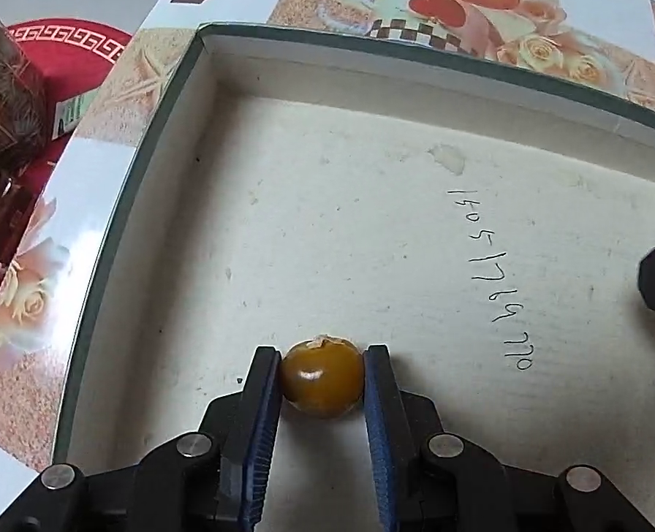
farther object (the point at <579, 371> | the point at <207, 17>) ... the point at <207, 17>
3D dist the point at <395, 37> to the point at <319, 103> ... 5.0 cm
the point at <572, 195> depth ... 14.7 cm
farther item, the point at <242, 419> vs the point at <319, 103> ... the point at <319, 103>
